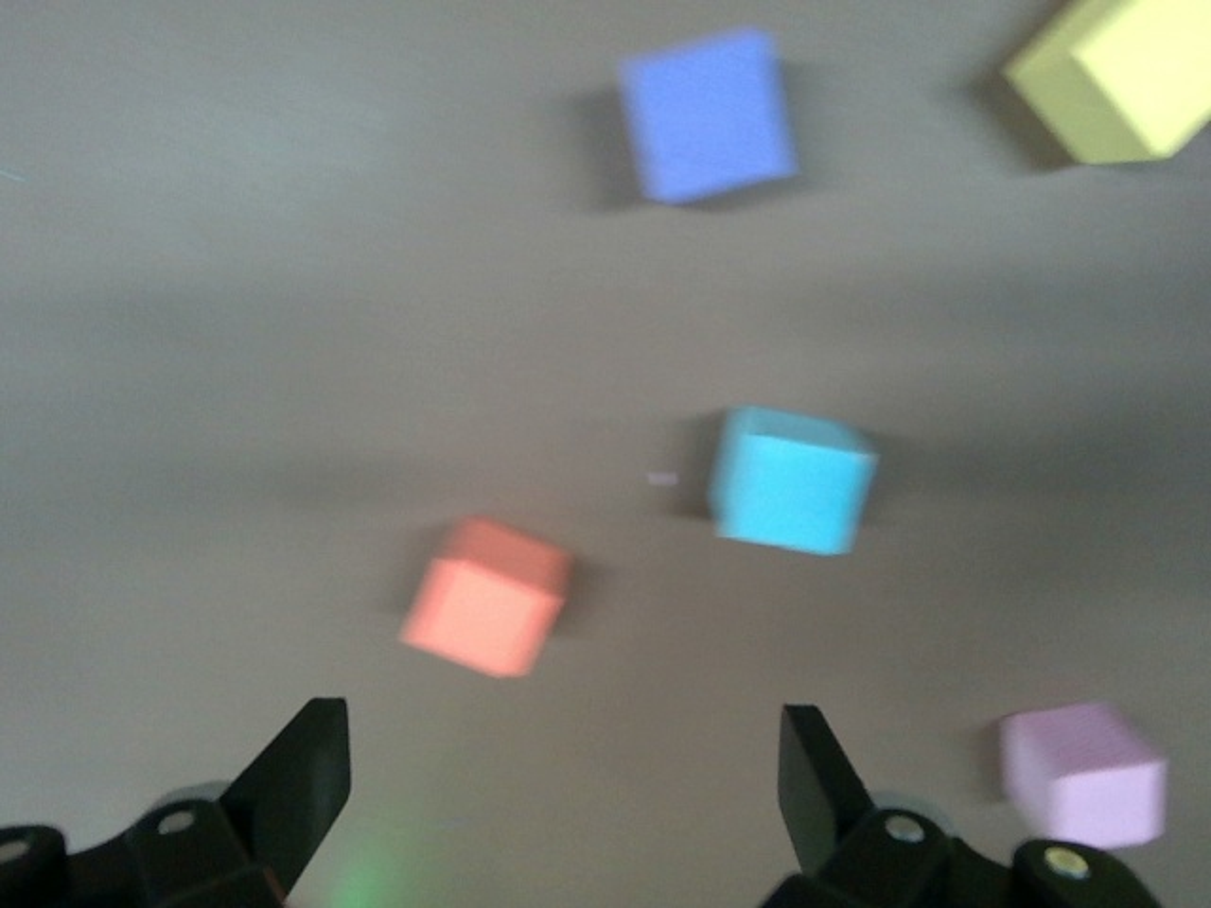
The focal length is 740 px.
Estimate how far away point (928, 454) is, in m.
0.43
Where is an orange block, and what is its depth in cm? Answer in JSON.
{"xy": [483, 598], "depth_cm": 40.9}
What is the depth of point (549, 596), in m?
0.41
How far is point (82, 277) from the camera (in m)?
0.41
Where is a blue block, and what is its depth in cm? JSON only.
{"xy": [791, 481], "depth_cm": 37.1}
